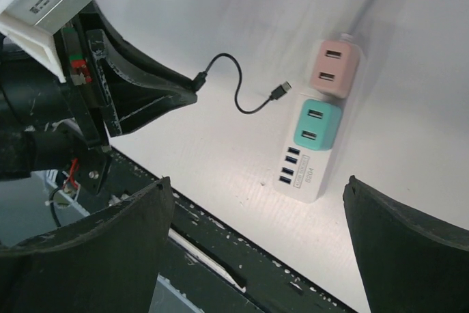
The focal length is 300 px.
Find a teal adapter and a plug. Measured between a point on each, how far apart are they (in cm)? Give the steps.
Teal adapter: at (320, 116), depth ≈ 24.0 cm
Plug: at (338, 53), depth ≈ 23.0 cm
Gap in the image plane ≈ 5.0 cm
Depth gap = 24.0 - 23.0 = 1.0 cm
Distance = √(gap in the image plane² + depth gap²) = √(5.0² + 1.0²) = 5.1 cm
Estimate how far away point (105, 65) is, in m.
0.199
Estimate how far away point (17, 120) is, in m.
0.195
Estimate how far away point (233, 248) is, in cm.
36.4
